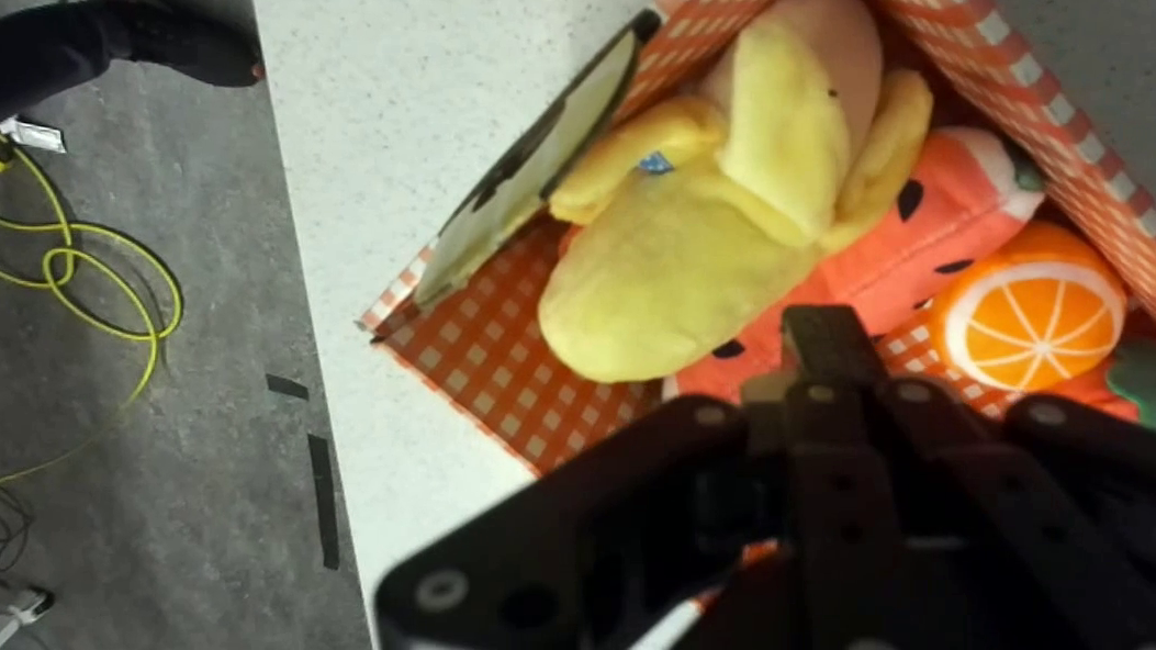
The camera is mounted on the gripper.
[request] The pale yellow banana plushie width? Measure in centimeters.
[reply] 5.5 cm
[request] What depth would a depth sensor at the camera report for the pale yellow banana plushie? Measure in centimeters.
[reply] 17.0 cm
[request] how long is the pale yellow banana plushie
Measure in centimeters.
[reply] 10.9 cm
